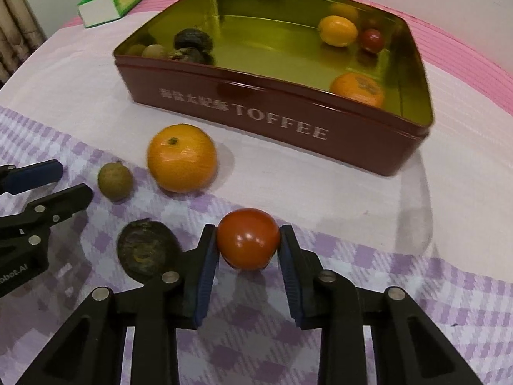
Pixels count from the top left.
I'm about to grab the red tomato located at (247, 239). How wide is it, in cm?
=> 2.9 centimeters.
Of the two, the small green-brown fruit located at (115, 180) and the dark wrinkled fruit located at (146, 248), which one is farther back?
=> The small green-brown fruit.
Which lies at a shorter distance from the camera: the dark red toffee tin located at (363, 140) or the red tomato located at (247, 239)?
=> The red tomato.
